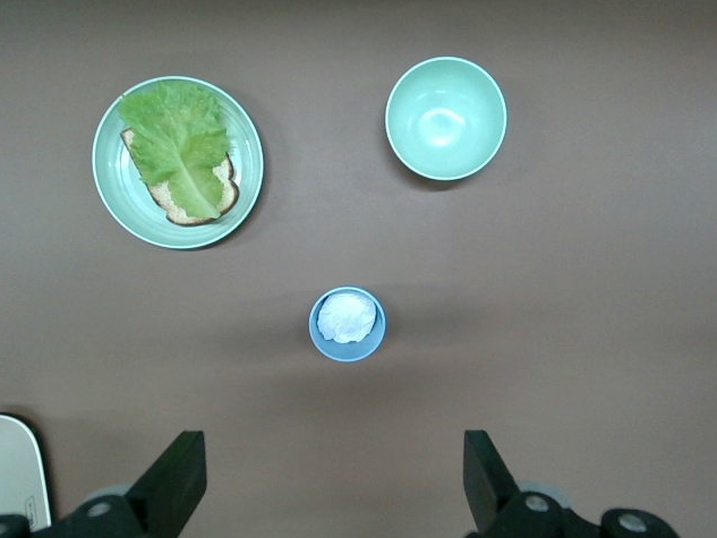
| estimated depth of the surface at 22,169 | 54.0 cm |
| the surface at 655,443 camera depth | 56.6 cm |
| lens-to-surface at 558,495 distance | 56.3 cm |
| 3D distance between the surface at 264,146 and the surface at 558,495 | 58.5 cm |
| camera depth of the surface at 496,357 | 55.8 cm |
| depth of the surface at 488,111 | 49.9 cm |
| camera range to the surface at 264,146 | 53.9 cm |
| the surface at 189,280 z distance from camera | 55.1 cm |
